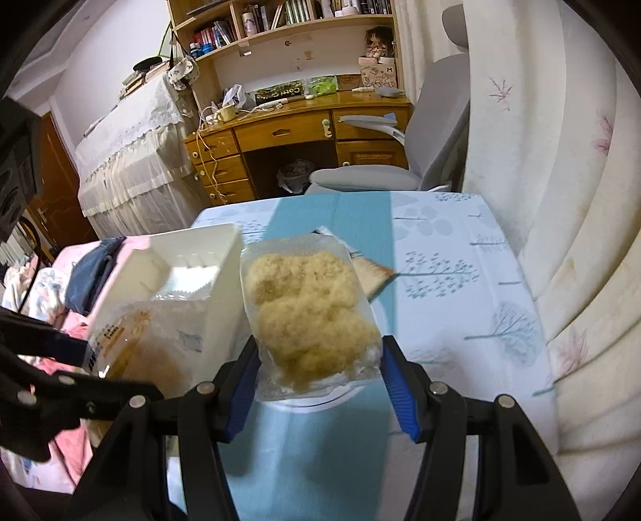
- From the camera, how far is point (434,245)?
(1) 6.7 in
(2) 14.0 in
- (2) 14.0 in
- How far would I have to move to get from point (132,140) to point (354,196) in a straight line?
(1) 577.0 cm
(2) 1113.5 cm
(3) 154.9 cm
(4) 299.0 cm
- (3) 154.9 cm
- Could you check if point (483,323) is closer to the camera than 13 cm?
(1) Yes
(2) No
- (2) No
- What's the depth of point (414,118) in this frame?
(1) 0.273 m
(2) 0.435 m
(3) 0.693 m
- (3) 0.693 m
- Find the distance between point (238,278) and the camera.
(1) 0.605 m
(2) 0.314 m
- (2) 0.314 m
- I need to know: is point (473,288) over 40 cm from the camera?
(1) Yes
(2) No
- (2) No
